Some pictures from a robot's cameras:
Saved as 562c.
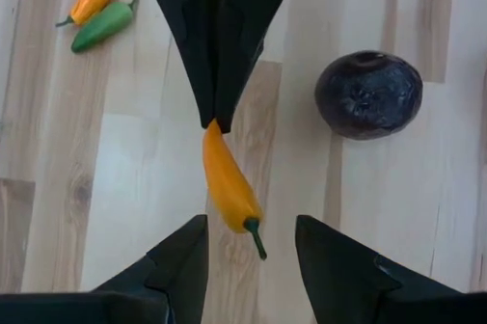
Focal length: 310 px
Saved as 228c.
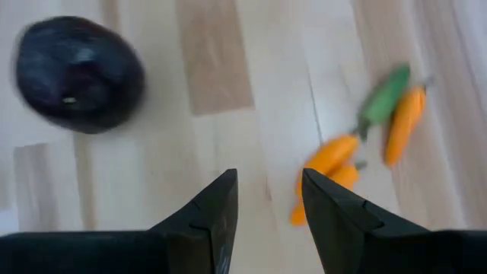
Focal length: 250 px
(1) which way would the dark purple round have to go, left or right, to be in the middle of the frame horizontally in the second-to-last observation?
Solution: left
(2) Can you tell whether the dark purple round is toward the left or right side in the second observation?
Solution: left
